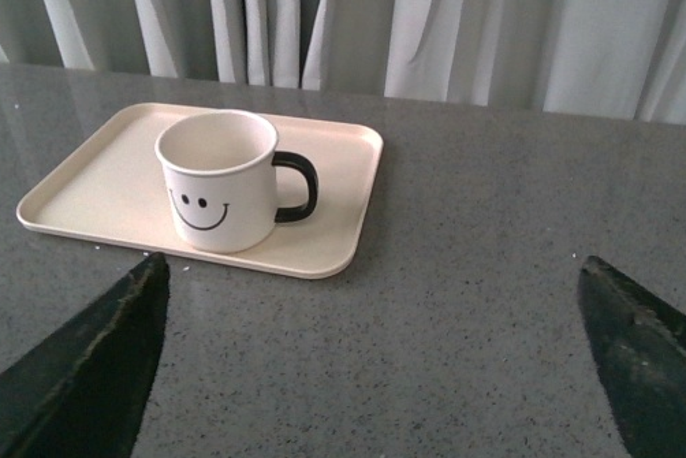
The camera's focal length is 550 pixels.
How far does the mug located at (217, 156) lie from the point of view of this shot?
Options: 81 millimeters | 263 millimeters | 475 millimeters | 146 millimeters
475 millimeters

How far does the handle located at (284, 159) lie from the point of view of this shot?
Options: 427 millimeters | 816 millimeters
427 millimeters

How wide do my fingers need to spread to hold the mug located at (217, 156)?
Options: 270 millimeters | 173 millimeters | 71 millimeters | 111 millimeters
111 millimeters

